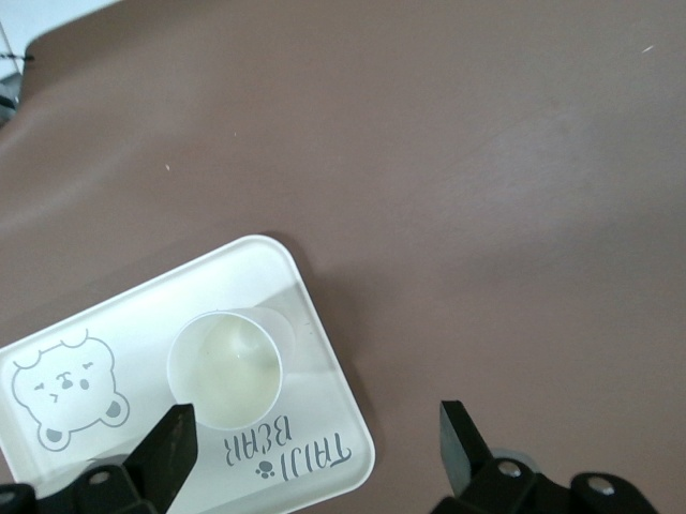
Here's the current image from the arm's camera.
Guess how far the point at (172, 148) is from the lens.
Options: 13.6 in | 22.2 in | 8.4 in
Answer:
13.6 in
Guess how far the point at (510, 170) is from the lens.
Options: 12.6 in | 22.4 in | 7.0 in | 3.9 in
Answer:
12.6 in
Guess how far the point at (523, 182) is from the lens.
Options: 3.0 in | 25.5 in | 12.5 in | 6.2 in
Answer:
12.5 in
